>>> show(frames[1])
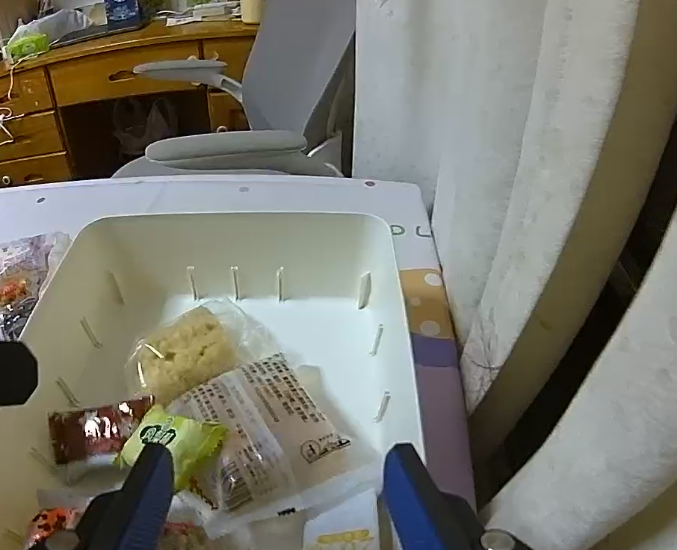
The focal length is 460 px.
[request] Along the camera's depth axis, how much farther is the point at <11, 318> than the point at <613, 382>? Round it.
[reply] Roughly 8 in.
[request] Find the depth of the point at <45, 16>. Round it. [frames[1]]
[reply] Roughly 52 in.
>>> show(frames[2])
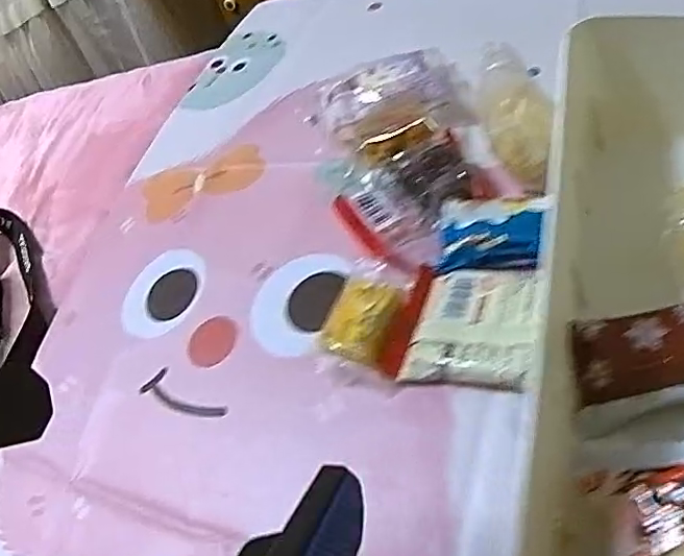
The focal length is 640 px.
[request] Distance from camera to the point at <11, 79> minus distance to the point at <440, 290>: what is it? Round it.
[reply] Roughly 55 in.
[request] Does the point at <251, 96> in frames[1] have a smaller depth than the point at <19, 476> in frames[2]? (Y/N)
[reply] N.
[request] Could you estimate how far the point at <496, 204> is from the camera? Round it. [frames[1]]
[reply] Roughly 12 in.
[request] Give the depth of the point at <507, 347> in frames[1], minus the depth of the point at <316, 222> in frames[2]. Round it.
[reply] -6 in.
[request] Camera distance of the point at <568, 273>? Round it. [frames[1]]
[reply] Roughly 9 in.
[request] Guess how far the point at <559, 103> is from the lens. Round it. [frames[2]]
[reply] Roughly 10 in.
